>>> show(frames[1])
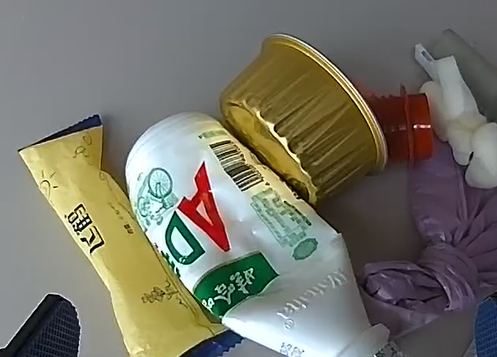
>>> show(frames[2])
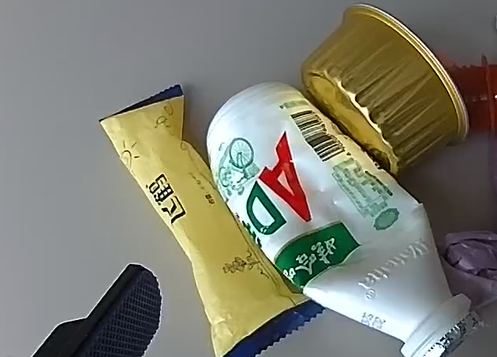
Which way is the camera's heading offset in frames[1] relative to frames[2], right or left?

Right.

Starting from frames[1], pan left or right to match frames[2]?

Left.

